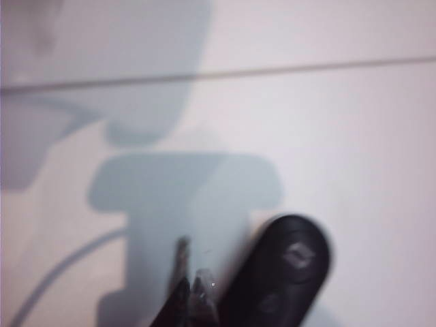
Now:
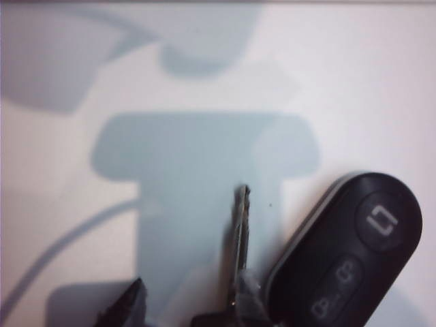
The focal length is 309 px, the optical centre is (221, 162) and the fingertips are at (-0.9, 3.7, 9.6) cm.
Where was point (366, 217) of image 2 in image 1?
[284, 254]
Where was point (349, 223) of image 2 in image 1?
[271, 261]
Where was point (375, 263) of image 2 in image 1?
[294, 293]
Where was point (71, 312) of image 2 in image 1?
out of view
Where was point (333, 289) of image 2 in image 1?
[261, 319]
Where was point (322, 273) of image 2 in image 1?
[250, 307]
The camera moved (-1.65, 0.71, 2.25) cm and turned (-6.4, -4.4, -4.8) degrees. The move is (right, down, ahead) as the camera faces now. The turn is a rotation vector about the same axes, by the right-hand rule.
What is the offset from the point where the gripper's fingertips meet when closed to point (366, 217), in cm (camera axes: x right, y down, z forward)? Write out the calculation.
In image 1: (284, 254)
Lens distortion: small
Without the rotation = (284, 254) rotated by (6.4, 4.4, 4.8) degrees = (301, 225)
Parallax in x = 301 - 366 = -65 px
Pixels from centre = 301 - 221 = 80 px
Depth = (focal length * move right - pixels from centre * move ahead) / parallax = (309 * (-1.65) - 80 * 2.25) / (-65) = (-509.85 - 180) / (-65) = -689.85 / (-65) = 10.6 cm
Right of the camera = (x - centre x) * depth / focal length = (366 - 221) * 10.6 / 309 = 5.0 cm
Down from the camera = (y - centre y) * depth / focal length = (217 - 162) * 10.6 / 309 = 1.9 cm
From the fingertips = (right, down, depth) - fingertips = (5.0, 1.9, 10.6) - (-0.9, 3.7, 9.6) = (5.9, -1.8, 1.0) cm
Between the fingers? no
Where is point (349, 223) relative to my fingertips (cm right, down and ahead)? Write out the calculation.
In image 1: (271, 261)
Lens distortion: small
Without the rotation = (271, 261) rotated by (6.4, 4.4, 4.8) degrees = (287, 230)
Parallax in x = 287 - 349 = -62 px
Pixels from centre = 287 - 221 = 66 px
Depth = (focal length * move right - pixels from centre * move ahead) / parallax = (309 * (-1.65) - 66 * 2.25) / (-62) = (-509.85 - 148.5) / (-62) = -658.35 / (-62) = 10.6 cm
Right of the camera = (x - centre x) * depth / focal length = (349 - 221) * 10.6 / 309 = 4.4 cm
Down from the camera = (y - centre y) * depth / focal length = (223 - 162) * 10.6 / 309 = 2.1 cm
From the fingertips = (right, down, depth) - fingertips = (4.4, 2.1, 10.6) - (-0.9, 3.7, 9.6) = (5.3, -1.6, 1.0) cm
Between the fingers? no
